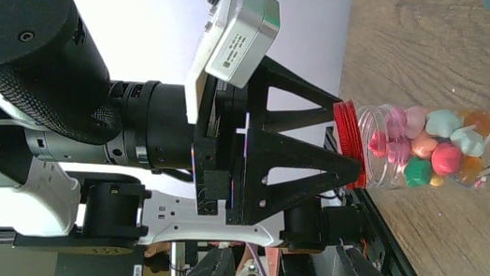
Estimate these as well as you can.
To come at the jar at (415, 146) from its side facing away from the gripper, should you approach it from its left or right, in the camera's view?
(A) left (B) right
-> (B)
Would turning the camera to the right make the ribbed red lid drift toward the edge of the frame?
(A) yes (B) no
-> (B)
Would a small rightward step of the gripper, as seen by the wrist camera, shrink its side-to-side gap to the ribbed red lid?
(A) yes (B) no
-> (A)
